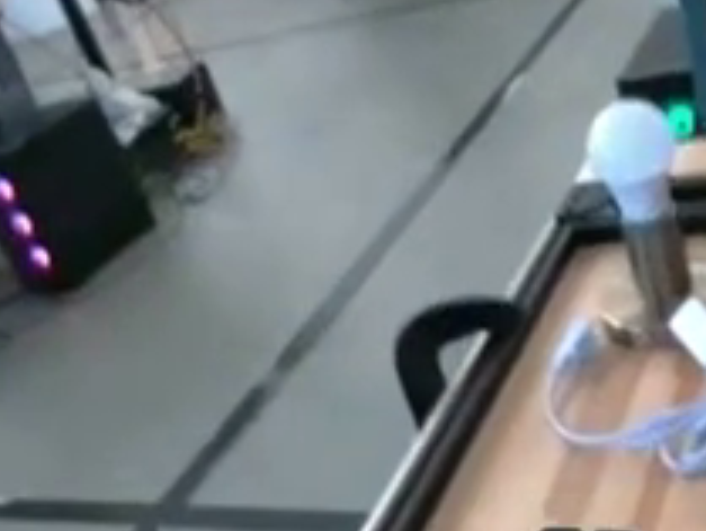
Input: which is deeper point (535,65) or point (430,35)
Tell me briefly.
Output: I'd go with point (430,35).
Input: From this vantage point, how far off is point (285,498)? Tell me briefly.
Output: Approximately 2.37m.
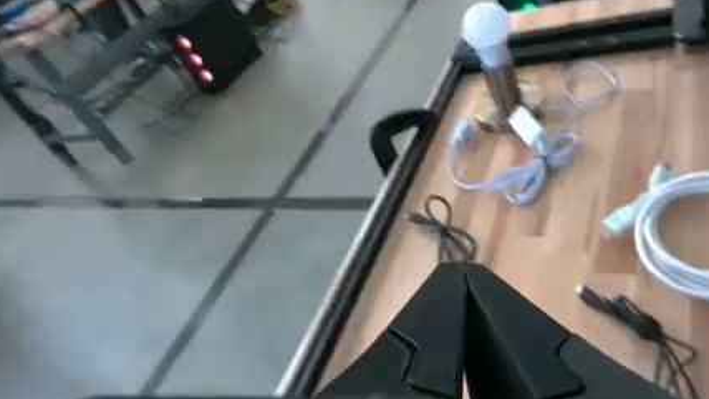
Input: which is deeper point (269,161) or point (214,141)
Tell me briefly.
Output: I'd go with point (214,141).
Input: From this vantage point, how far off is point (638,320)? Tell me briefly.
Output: Approximately 0.41m.
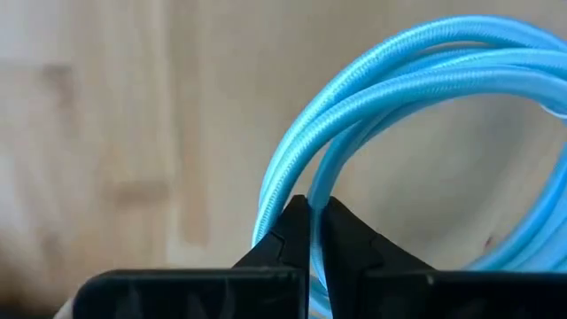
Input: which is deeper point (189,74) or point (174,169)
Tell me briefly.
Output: I'd go with point (174,169).
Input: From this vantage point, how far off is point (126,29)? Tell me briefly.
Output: Approximately 0.12m.
